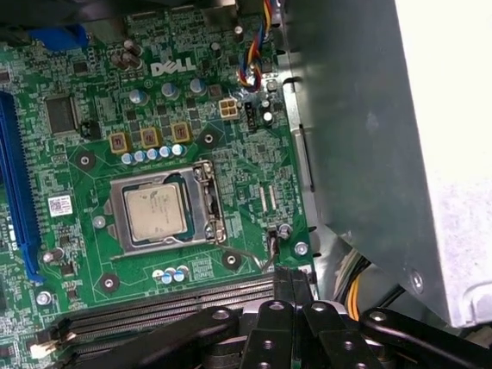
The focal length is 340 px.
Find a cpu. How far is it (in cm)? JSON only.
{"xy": [157, 211], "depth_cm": 19.9}
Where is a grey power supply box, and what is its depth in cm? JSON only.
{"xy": [447, 134], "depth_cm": 6.9}
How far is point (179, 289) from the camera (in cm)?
20.7
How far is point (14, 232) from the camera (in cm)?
19.1
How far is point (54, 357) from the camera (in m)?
0.199
